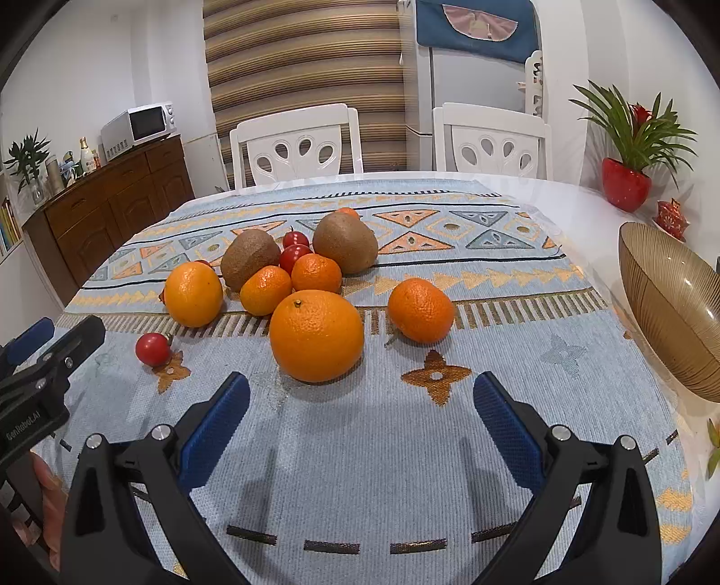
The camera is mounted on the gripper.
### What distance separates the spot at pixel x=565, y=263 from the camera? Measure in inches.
9.6 inches.

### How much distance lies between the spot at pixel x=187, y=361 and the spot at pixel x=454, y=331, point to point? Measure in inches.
The distance is about 8.1 inches.

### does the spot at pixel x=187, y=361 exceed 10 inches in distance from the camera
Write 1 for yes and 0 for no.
0

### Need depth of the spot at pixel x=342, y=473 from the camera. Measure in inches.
Somewhere near 4.8 inches.

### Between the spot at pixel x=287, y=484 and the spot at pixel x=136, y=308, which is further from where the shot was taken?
My answer is the spot at pixel x=136, y=308.

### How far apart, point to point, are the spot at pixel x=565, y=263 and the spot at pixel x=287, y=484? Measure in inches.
Roughly 12.7 inches in a straight line.

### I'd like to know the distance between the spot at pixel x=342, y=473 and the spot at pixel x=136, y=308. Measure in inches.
Straight line: 11.2 inches.

